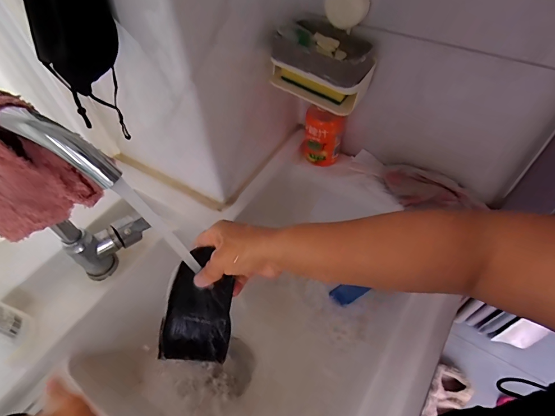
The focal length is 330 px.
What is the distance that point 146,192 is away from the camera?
1.920ft

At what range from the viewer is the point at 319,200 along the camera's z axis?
63.8 cm

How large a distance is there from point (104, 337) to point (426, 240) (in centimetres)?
46.2

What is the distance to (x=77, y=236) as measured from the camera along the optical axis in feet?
1.538

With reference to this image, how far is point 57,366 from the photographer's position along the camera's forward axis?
1.494ft

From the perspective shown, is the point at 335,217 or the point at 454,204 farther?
the point at 335,217

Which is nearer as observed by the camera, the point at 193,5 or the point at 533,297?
the point at 533,297

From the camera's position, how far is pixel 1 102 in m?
0.265

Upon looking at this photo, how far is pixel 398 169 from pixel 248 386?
1.489 feet

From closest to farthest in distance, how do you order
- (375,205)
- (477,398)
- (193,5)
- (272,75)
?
(193,5), (272,75), (375,205), (477,398)

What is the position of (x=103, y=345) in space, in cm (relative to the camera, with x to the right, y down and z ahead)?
(-25.6, 20.3, 49.1)

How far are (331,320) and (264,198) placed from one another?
270 mm

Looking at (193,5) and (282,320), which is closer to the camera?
(193,5)

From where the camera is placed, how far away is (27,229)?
0.347 metres

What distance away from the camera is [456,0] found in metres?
0.354

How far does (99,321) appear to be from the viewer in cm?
48.8

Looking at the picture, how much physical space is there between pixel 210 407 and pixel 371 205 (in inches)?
17.08

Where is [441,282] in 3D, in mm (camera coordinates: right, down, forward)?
(156, 71, 316)

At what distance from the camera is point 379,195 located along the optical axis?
574 mm

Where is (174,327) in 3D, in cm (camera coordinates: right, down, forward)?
(-12.3, 14.2, 39.8)

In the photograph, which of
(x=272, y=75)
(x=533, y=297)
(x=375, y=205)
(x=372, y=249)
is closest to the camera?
(x=533, y=297)

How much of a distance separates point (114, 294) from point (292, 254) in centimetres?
32.0

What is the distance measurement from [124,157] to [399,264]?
1.779 feet
